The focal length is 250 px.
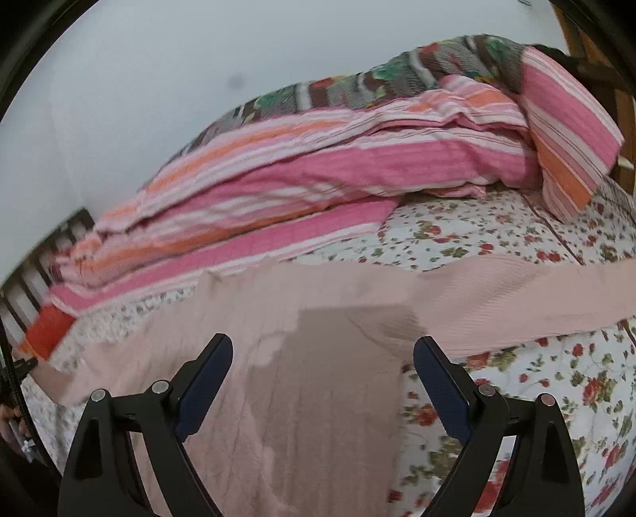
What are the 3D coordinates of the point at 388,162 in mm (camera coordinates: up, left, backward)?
(169, -103, -348)

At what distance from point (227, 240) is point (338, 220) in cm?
22.9

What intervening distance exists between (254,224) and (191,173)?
17.6 centimetres

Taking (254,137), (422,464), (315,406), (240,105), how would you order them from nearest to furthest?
(422,464)
(315,406)
(254,137)
(240,105)

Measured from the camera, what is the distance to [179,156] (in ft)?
1.562

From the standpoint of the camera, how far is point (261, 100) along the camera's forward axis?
46.2cm

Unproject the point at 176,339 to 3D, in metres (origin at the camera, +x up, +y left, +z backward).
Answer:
(-0.097, 0.206, -0.290)

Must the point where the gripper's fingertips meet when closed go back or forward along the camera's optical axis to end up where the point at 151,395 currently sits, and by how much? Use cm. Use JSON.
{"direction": "back", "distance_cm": 7.0}

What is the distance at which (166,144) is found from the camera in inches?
24.02

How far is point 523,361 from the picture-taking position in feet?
0.434

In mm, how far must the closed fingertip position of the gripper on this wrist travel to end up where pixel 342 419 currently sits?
73

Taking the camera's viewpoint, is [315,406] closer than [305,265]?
Yes

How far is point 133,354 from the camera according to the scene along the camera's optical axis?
29.2cm

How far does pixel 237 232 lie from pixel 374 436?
1.393ft

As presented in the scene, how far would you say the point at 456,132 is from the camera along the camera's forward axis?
310 mm

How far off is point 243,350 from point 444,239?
28.4cm

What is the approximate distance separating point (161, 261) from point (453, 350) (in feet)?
2.040

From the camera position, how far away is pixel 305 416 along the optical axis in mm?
160

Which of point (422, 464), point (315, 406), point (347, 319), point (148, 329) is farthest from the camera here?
point (148, 329)

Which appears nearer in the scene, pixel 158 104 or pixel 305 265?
pixel 305 265

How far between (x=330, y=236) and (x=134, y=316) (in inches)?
17.09

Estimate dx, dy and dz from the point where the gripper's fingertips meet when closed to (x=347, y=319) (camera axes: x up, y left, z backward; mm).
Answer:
(-10, -22, -103)

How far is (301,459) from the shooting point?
0.132 m

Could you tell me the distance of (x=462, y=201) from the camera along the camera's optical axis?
373 millimetres

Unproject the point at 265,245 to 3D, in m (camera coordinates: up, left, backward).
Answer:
(0.044, 0.100, -0.416)

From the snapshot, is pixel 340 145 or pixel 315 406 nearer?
pixel 315 406

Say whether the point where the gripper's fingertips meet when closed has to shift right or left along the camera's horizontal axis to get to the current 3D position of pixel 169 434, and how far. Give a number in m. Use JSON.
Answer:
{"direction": "left", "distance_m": 0.044}
